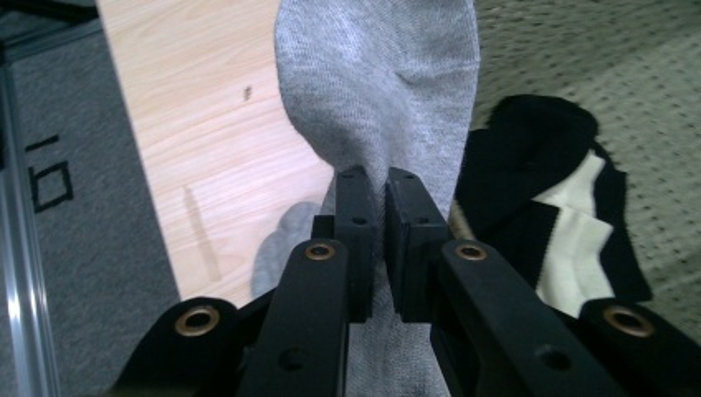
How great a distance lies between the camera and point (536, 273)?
25.2 centimetres

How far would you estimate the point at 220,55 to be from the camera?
1.149 ft

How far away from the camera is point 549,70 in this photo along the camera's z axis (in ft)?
1.07

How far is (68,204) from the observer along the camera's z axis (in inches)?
39.14

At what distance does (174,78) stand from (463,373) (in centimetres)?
36.9

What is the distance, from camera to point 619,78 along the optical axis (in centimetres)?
32.3

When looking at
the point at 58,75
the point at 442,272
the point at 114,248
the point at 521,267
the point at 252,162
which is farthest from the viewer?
the point at 58,75

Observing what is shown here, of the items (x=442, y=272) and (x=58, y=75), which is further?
(x=58, y=75)

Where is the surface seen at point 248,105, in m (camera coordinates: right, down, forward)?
(-0.095, -0.088, 0.336)

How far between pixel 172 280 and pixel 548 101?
3.081 feet

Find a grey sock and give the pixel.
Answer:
(381,91)

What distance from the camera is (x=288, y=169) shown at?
319 millimetres

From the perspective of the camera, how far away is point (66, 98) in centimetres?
108.0

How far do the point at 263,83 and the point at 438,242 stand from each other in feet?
0.99

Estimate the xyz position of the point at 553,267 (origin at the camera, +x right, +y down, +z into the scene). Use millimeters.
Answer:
(146, 49, 257)

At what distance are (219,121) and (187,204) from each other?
82 millimetres

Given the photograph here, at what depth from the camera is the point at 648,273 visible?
0.28 metres

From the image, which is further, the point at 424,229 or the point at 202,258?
the point at 202,258
